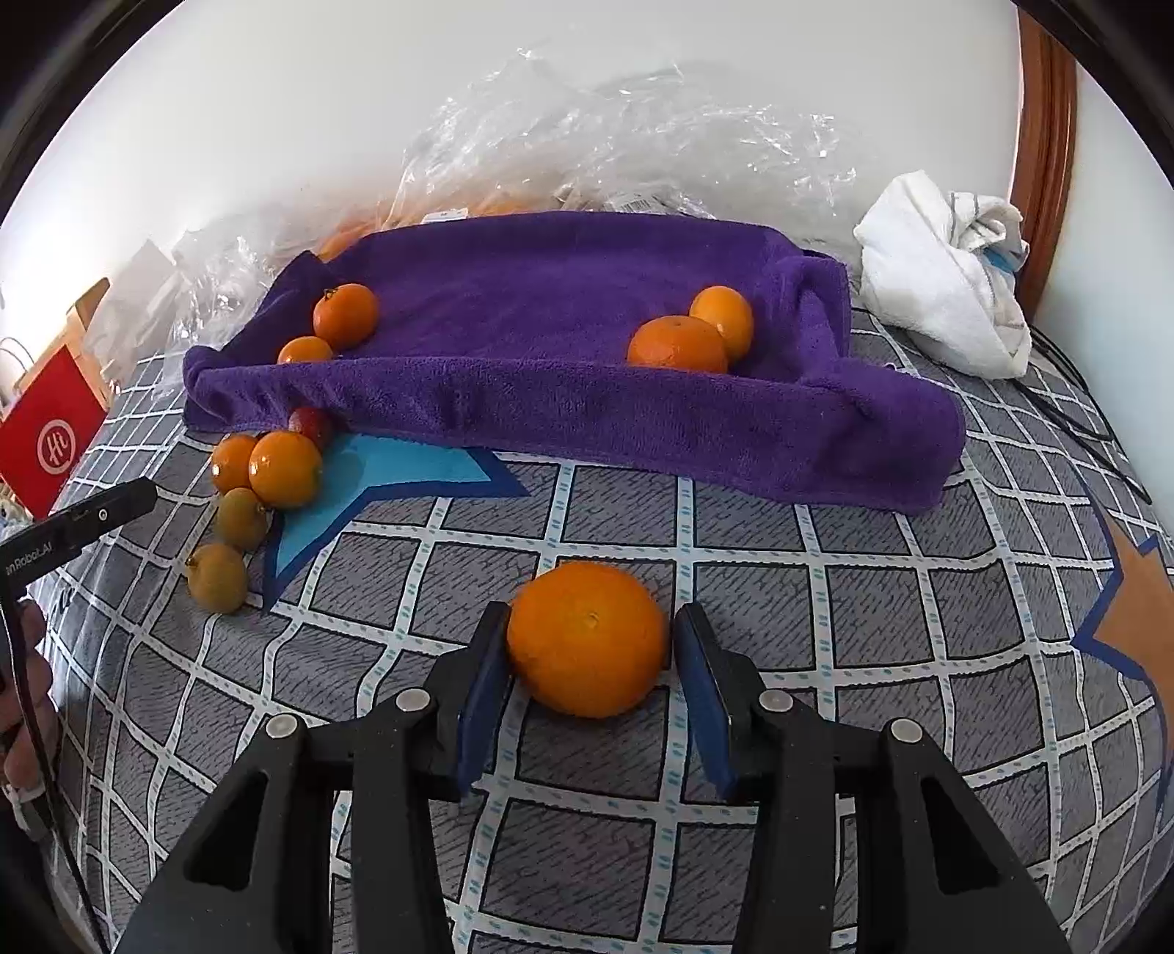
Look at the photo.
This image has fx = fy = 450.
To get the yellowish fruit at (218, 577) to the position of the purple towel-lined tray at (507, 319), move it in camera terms 8.7 cm to the right, 12.9 cm up and 11.6 cm forward.
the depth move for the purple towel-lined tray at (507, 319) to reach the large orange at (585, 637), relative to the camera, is closer
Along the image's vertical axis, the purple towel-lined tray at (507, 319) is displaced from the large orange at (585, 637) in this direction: up.
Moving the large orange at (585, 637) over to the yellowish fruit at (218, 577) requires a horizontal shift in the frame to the left.
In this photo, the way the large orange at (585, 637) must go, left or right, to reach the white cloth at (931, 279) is right.
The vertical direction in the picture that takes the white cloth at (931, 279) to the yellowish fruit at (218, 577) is down.
